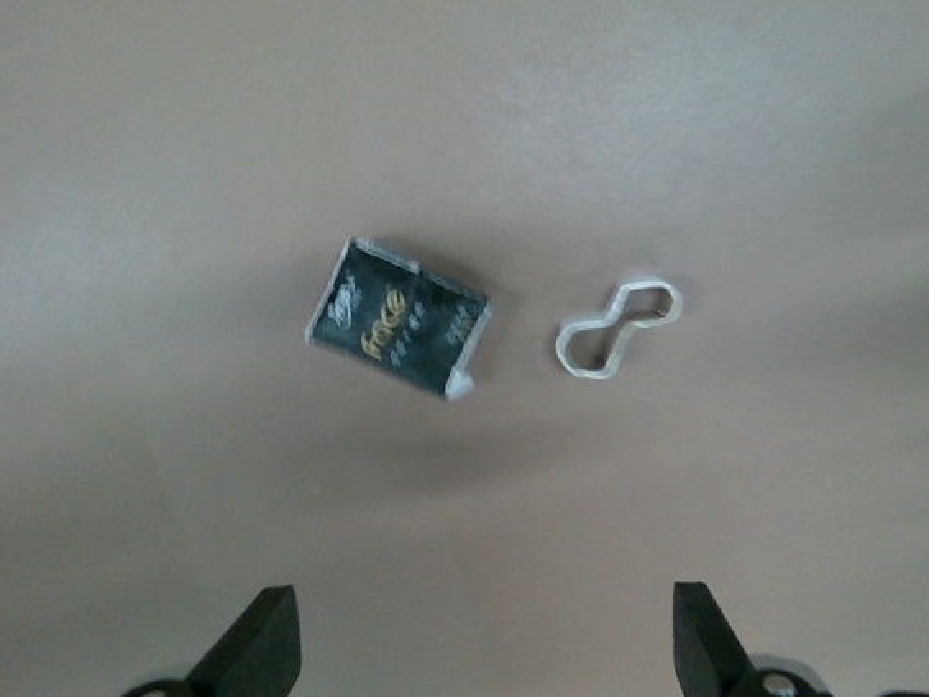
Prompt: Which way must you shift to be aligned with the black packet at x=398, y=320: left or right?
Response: left

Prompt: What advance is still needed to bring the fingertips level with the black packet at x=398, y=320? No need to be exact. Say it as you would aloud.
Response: one hundred fifty-eight millimetres

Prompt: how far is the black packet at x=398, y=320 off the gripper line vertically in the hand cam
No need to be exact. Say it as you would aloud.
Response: sixty-four millimetres up

